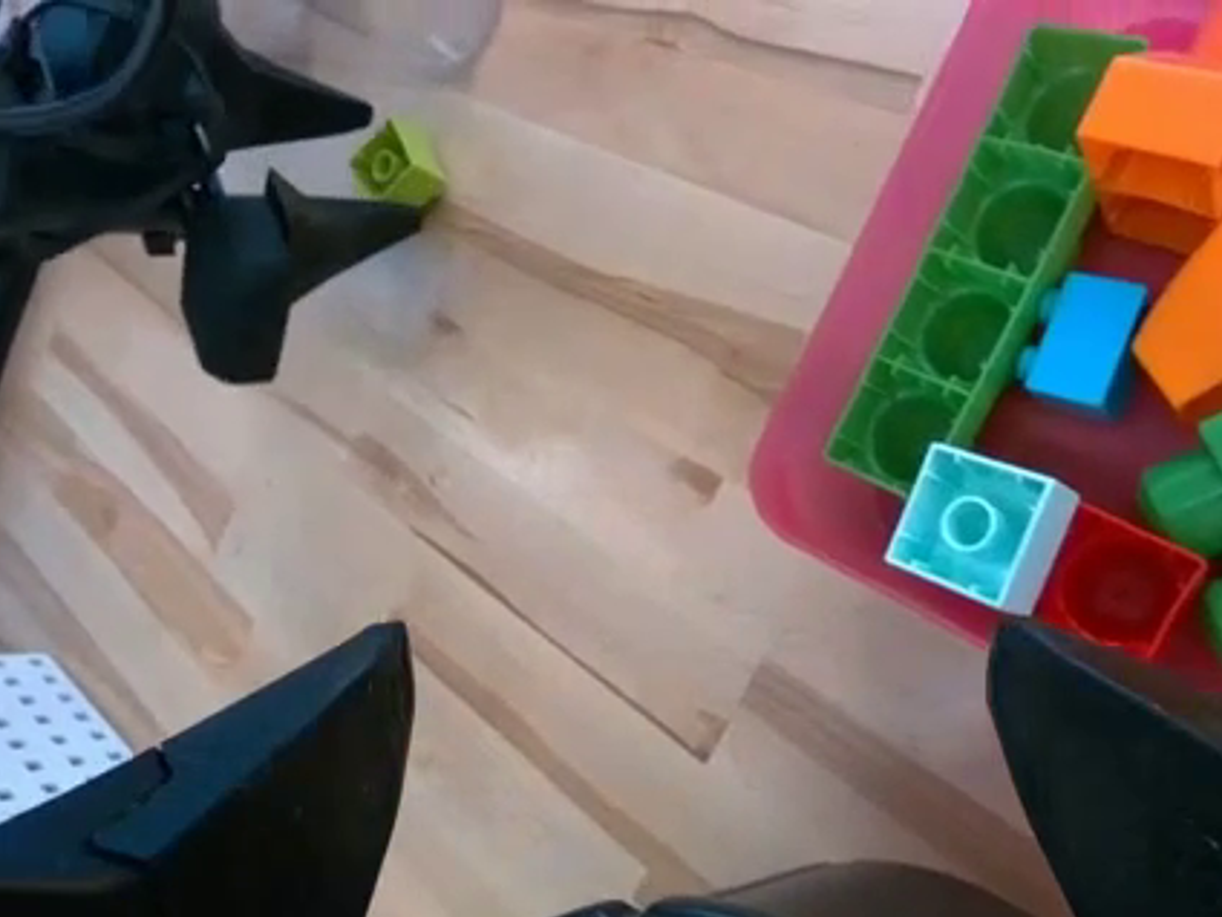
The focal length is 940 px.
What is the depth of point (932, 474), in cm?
22.7
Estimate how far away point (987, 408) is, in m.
0.25
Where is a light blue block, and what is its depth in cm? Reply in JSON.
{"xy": [989, 508], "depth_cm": 21.7}
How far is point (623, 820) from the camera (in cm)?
33.3
